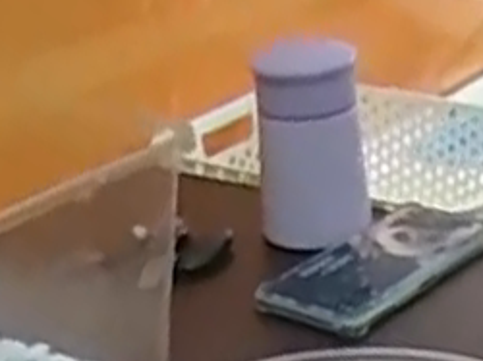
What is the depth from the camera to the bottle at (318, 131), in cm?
78.8
